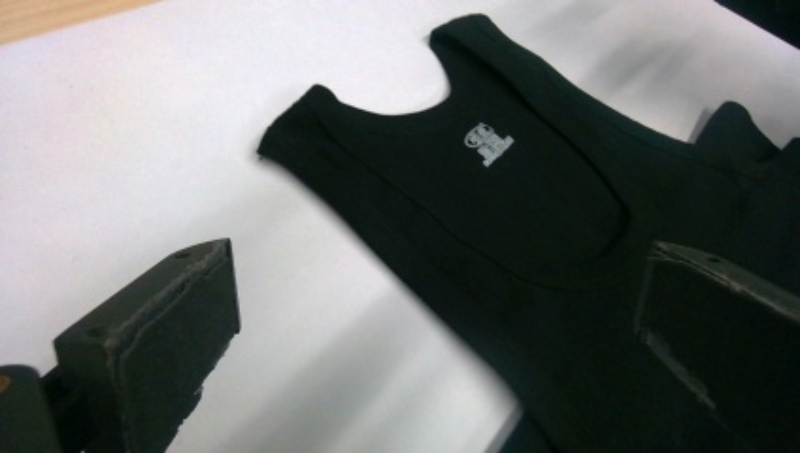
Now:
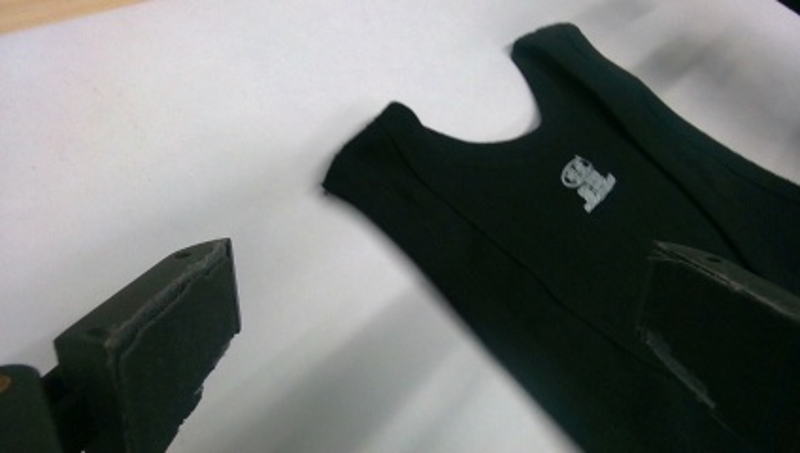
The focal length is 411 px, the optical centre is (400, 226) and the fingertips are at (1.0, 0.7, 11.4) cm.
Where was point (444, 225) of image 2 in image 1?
[357, 179]
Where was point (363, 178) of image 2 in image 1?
[290, 145]
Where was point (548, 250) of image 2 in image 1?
[447, 196]
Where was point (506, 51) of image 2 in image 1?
[425, 40]
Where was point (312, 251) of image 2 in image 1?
[250, 203]
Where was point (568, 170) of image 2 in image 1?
[472, 134]
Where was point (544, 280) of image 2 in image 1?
[442, 219]
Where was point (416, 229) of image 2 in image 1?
[334, 183]
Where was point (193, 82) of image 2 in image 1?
[152, 76]
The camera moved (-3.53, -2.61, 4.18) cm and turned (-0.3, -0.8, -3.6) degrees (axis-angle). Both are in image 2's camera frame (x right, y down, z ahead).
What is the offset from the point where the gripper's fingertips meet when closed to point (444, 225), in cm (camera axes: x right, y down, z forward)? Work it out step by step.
In image 1: (357, 179)
Lens distortion: small
Without the rotation = (357, 179) rotated by (0.3, 0.8, 3.6) degrees = (366, 174)
Disparity in x = 366 - 444 = -78 px
Pixels from centre = 366 - 400 = -34 px
Depth = (focal length × move right - pixels from centre × move ahead) / disparity = (411 × (-3.53) - (-34) × 4.18) / (-78) = (-1450.83 - (-142.12)) / (-78) = -1308.71 / (-78) = 16.8 cm
Right of the camera = (x - centre x) × depth / focal length = (444 - 400) × 16.8 / 411 = 1.8 cm
Down from the camera = (y - centre y) × depth / focal length = (225 - 226) × 16.8 / 411 = 0.0 cm
Offset = (right, down, depth) - fingertips = (1.8, 0.0, 16.8) - (1.0, 0.7, 11.4) = (0.8, -0.7, 5.4) cm
Between the fingers? no
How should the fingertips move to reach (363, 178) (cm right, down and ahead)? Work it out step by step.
In image 1: (290, 145)
Lens distortion: small
Without the rotation = (290, 145) rotated by (0.3, 0.8, 3.6) degrees = (301, 137)
Disparity in x = 301 - 363 = -62 px
Pixels from centre = 301 - 400 = -99 px
Depth = (focal length × move right - pixels from centre × move ahead) / disparity = (411 × (-3.53) - (-99) × 4.18) / (-62) = (-1450.83 - (-413.82)) / (-62) = -1037.01 / (-62) = 16.7 cm
Right of the camera = (x - centre x) × depth / focal length = (363 - 400) × 16.7 / 411 = -1.5 cm
Down from the camera = (y - centre y) × depth / focal length = (178 - 226) × 16.7 / 411 = -2.0 cm
Offset = (right, down, depth) - fingertips = (-1.5, -2.0, 16.7) - (1.0, 0.7, 11.4) = (-2.5, -2.7, 5.3) cm
Between the fingers? no
